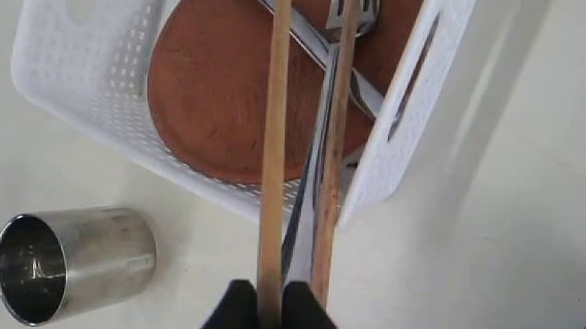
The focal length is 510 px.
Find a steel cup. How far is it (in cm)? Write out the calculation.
Location: (71, 262)
Endpoints: (62, 210), (87, 309)
Size in pixels = √((87 − 62)² + (309 − 210)²) = 102 px
Physical size ≈ 6.1 cm
Depth = focal length × physical size ÷ size in pixels = 510 × 6.1 ÷ 102 = 30.5 cm
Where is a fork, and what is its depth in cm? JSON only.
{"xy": [368, 10], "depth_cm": 23.7}
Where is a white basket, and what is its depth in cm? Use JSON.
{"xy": [82, 88], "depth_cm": 31.5}
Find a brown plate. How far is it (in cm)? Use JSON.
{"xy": [226, 88], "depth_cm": 26.7}
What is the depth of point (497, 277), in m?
0.24
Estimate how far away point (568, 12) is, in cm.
22.6
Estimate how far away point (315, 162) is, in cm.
20.7
